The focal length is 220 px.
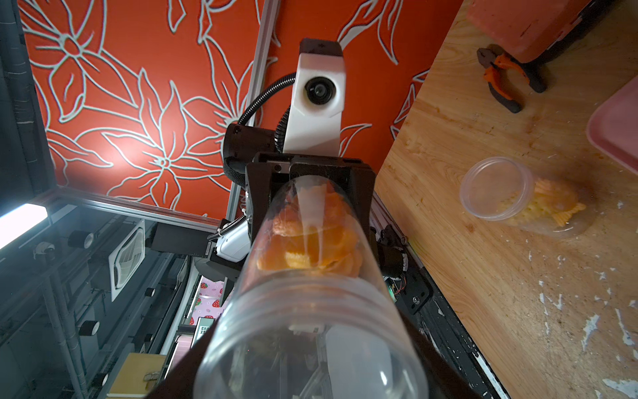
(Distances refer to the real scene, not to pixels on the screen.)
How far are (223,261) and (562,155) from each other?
56.9 centimetres

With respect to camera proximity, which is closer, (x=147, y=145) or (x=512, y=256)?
(x=512, y=256)

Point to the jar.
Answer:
(310, 310)

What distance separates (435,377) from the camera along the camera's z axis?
2.49 inches

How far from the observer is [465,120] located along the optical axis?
43.8 cm

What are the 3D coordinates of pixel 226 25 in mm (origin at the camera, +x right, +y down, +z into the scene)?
(-204, -377, 534)

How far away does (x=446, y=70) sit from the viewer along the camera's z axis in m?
0.517

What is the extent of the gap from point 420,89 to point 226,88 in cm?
51.7

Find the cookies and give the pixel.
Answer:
[310,241]

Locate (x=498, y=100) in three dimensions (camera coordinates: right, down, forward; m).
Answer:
(0.308, -0.145, 0.368)

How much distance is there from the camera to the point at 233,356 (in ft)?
0.207

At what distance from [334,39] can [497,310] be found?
0.616 metres

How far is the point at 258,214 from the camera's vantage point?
0.145 metres

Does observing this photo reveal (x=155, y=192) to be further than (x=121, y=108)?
Yes

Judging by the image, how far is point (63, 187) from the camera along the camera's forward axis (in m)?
0.673

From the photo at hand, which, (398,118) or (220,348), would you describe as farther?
(398,118)

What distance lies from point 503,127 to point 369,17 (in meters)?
0.402

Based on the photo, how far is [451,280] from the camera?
1.279 feet

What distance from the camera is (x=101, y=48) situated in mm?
529
